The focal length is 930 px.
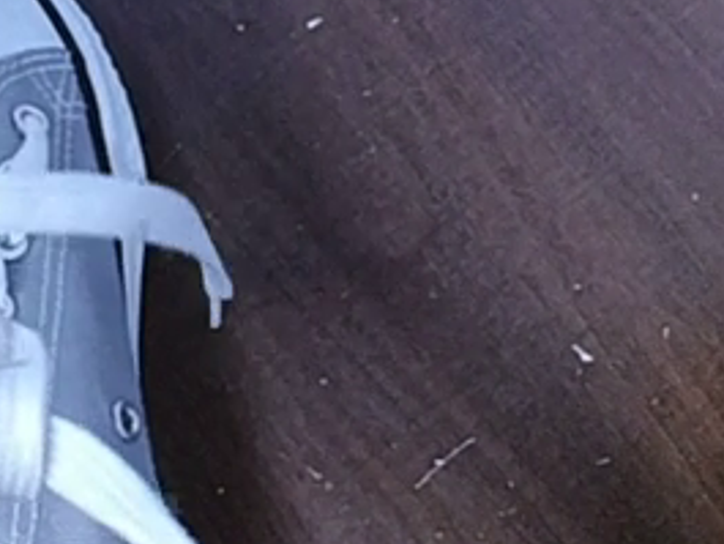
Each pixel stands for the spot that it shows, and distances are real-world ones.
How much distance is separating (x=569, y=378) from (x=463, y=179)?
0.060m

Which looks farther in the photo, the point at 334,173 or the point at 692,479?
the point at 334,173

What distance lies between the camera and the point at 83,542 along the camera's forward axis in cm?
15.4

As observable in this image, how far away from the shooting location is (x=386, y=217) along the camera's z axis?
243 millimetres

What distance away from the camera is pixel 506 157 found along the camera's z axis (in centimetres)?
24.9

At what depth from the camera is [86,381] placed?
17.7cm

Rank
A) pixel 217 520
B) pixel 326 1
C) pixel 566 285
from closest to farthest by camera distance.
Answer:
pixel 217 520 → pixel 566 285 → pixel 326 1

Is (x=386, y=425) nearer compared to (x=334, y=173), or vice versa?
(x=386, y=425)

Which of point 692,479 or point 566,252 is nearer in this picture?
point 692,479

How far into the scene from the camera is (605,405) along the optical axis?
0.739 ft

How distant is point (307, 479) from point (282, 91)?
0.107 m

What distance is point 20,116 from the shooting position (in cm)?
19.7

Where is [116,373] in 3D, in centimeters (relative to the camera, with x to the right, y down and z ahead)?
(-5.0, 2.1, 18.5)

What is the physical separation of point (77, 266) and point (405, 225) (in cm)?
9.0

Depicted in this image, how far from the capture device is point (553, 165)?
9.77 inches

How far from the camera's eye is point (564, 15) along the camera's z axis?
0.265 metres

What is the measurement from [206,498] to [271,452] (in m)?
0.019

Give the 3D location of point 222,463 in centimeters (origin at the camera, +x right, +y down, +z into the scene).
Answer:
(-3.3, 4.7, 22.1)

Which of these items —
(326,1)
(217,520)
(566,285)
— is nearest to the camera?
(217,520)

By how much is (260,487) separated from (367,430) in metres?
0.029

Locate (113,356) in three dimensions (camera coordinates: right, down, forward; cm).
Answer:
(-5.1, 1.8, 18.6)

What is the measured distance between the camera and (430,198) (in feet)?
0.802

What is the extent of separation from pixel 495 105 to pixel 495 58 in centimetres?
1.5
